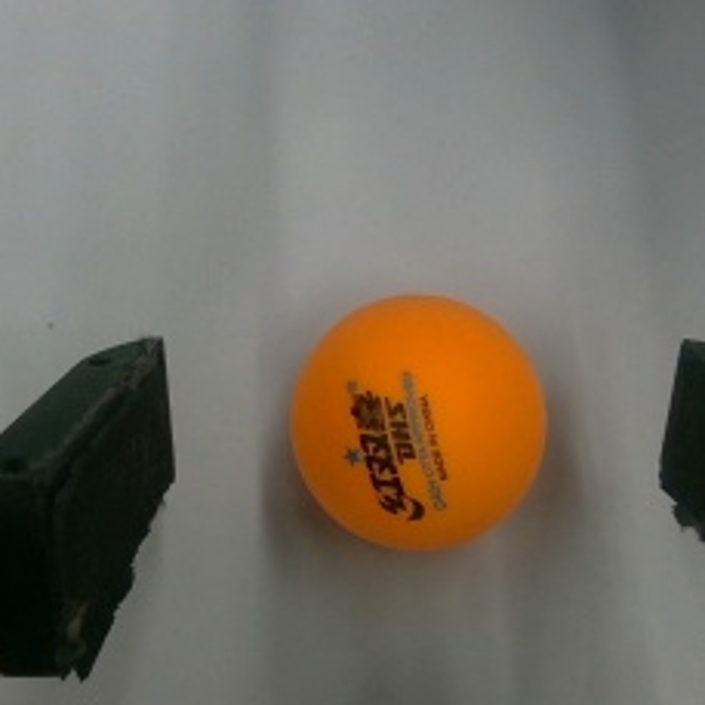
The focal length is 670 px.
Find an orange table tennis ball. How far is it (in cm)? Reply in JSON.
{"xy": [417, 401], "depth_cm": 9.2}
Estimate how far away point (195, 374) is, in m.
0.139
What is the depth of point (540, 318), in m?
0.134
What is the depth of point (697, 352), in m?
0.086
